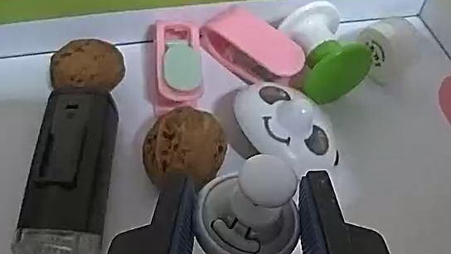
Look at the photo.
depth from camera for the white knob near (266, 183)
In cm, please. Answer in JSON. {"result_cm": 10.2}
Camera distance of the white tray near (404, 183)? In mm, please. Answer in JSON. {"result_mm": 197}
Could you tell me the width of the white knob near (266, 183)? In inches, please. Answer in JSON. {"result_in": 0.4}
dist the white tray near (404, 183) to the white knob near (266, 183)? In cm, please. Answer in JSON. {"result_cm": 11.6}
